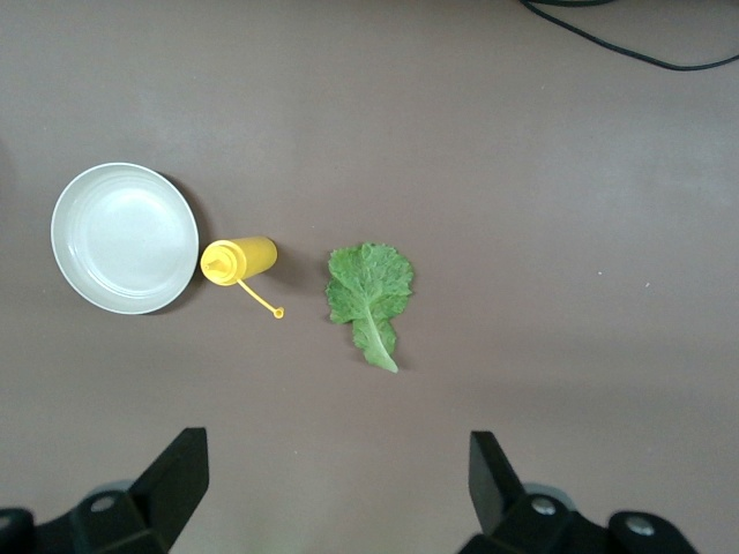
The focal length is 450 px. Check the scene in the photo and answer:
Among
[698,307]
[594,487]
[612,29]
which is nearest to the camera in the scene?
[612,29]

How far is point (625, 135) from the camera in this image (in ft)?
1.85

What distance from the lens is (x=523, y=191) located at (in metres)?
0.58

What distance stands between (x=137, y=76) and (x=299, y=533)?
0.68m

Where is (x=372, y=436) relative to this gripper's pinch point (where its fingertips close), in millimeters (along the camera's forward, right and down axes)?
(476, 11, 166)

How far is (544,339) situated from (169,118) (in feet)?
1.91

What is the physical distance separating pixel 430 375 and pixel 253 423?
0.26 m

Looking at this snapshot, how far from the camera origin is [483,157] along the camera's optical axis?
0.57 metres

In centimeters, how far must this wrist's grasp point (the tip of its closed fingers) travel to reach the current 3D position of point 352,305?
43.1

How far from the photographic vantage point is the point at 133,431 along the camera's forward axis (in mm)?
652

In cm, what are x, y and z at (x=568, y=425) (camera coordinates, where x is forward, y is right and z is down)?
(62.4, 27.6, 20.6)

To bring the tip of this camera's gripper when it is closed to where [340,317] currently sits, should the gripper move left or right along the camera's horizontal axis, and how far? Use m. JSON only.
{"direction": "left", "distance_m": 0.033}

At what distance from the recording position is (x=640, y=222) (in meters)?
0.58

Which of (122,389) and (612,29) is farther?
(122,389)

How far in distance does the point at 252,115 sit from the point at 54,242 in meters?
0.31

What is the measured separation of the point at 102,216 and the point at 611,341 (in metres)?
0.71

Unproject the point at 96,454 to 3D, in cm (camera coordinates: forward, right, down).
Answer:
(66.0, -41.2, 26.1)

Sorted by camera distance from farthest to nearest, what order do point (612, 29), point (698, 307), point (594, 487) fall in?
point (594, 487)
point (698, 307)
point (612, 29)

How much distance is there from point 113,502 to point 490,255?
540 mm

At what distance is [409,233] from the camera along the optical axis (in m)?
0.59

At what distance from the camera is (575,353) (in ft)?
2.00

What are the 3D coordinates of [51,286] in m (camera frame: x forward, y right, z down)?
(0.624, -0.452, 0.011)

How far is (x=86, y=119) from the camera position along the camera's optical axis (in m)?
0.59

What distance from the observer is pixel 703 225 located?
1.889 ft

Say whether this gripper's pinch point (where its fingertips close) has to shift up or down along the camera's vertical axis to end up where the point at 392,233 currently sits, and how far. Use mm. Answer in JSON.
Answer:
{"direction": "up", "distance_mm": 120}

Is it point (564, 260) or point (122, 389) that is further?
point (122, 389)
